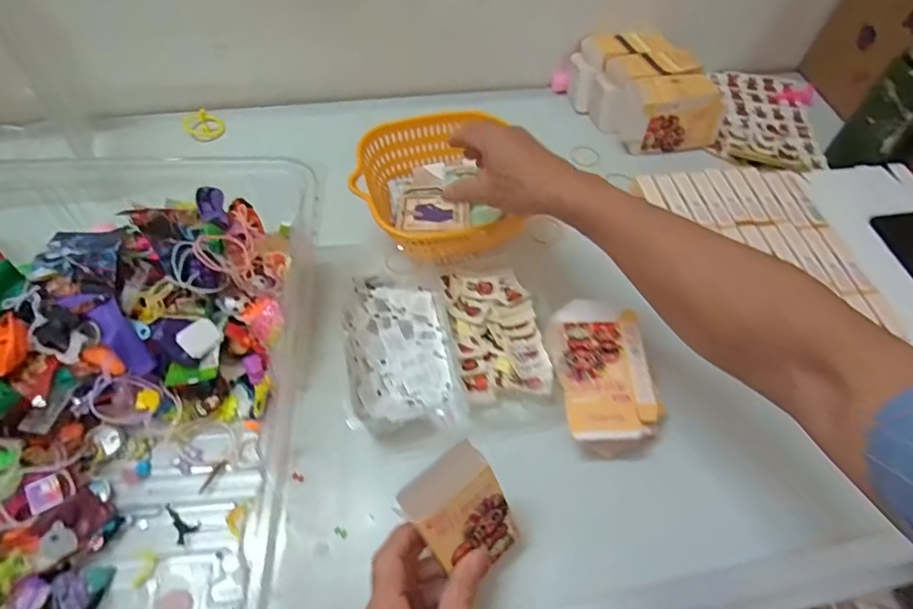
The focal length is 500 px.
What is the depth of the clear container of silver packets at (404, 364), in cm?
51.2
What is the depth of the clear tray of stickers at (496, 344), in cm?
53.8
